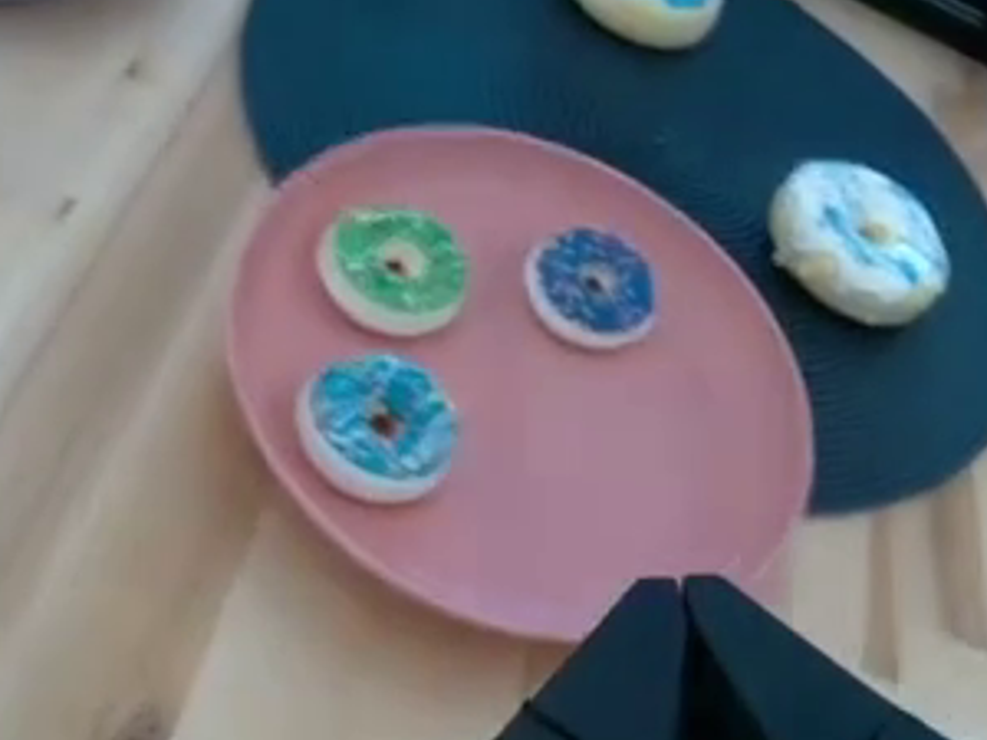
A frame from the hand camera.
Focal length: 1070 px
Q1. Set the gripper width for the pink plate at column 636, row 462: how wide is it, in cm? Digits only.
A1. 19.5

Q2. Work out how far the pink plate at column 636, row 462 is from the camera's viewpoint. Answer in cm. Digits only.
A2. 36.8

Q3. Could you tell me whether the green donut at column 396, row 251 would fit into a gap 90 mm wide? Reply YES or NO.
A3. YES.

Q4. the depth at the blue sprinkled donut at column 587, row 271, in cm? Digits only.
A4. 38.9

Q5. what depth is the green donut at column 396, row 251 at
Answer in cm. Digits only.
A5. 35.7

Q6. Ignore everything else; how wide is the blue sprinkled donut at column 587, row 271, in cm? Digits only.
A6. 4.8

